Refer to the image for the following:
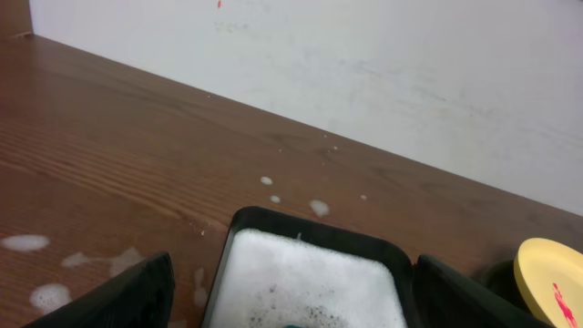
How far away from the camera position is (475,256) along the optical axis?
16.32 inches

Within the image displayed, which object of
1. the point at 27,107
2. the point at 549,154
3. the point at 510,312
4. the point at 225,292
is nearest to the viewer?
the point at 510,312

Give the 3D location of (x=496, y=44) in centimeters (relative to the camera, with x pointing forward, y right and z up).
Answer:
(49.2, 34.2, 20.3)

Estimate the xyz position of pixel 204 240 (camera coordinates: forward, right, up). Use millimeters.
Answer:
(296, -90, -76)

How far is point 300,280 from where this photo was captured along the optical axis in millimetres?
284

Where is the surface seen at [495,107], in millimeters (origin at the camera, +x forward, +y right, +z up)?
(550, 377, 108)

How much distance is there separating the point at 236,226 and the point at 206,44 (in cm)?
36.8

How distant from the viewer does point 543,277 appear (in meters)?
0.38

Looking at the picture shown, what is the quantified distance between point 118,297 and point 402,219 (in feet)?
1.38

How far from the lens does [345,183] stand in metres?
0.47

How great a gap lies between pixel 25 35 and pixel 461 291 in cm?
77.4

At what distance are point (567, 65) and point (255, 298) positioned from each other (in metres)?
0.63

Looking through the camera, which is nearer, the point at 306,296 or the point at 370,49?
the point at 306,296

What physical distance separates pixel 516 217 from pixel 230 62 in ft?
2.01

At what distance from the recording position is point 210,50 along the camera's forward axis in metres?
0.53

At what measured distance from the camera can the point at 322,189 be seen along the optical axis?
1.430ft

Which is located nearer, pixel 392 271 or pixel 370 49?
pixel 392 271

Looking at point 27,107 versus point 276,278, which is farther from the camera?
point 27,107

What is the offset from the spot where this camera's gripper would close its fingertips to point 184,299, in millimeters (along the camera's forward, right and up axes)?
(147, -89, -77)

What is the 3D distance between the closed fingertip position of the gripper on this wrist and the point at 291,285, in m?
0.20

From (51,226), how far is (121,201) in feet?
0.20

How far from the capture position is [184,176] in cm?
36.9

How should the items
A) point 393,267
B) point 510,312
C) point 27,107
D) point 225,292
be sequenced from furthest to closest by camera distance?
point 27,107
point 393,267
point 225,292
point 510,312

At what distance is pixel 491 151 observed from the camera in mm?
600

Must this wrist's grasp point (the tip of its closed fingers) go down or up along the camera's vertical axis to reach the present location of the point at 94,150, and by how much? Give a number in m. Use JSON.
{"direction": "up", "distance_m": 0.051}

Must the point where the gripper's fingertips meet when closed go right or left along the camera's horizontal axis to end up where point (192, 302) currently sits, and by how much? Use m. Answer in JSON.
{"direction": "left", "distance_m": 0.082}

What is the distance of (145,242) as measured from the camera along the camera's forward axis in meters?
0.27
